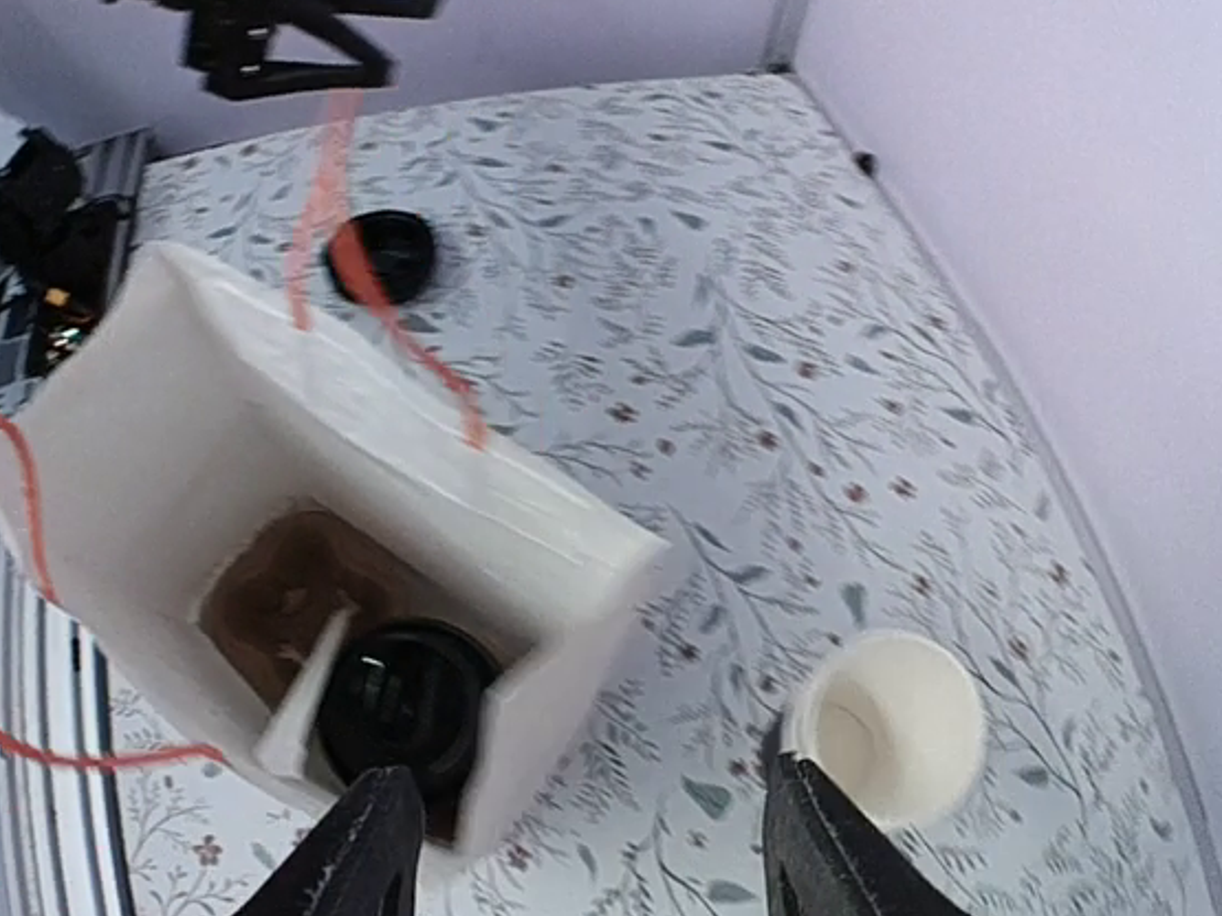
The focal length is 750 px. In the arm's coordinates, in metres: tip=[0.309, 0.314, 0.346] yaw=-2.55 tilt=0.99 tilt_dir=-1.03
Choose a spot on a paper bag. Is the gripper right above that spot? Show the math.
Paper bag: at (205, 417)
Going straight down, the gripper lands at: (546, 822)
Gap right in the image ≈ -0.157 m
Gap up in the image ≈ 0.159 m
Image right, in the arm's axes = (cos(yaw), sin(yaw)) = (cos(-2.55), sin(-2.55)) = (-0.830, -0.558)
Image up, in the arm's axes = (-sin(yaw), cos(yaw)) = (0.558, -0.830)
Move = gap right × image right + gap up × image up = -0.157 × (-0.830, -0.558) + 0.159 × (0.558, -0.830) = (0.219, -0.044) m
Goal = tip + move = (0.309, 0.314) + (0.219, -0.044) = (0.528, 0.270) m
Length of the move = √(0.219² + (-0.044)²) = 0.223 m
Lined up (within 0.02 m)? 0.223 ≥ 0.02, so no
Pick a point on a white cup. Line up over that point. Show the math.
White cup: at (890, 718)
Going straight down, the gripper lands at: (546, 822)
Gap right in the image ≈ 0.162 m
Gap up in the image ≈ 0.036 m
Image right, in the arm's axes = (cos(yaw), sin(yaw)) = (cos(-2.55), sin(-2.55)) = (-0.830, -0.558)
Image up, in the arm's axes = (-sin(yaw), cos(yaw)) = (0.558, -0.830)
Move = gap right × image right + gap up × image up = 0.162 × (-0.830, -0.558) + 0.036 × (0.558, -0.830) = (-0.114, -0.120) m
Goal = tip + move = (0.309, 0.314) + (-0.114, -0.120) = (0.195, 0.194) m
Length of the move = √((-0.114)² + (-0.120)²) = 0.166 m
Lined up to begin with (within 0.02 m)? 0.166 ≥ 0.02, so no
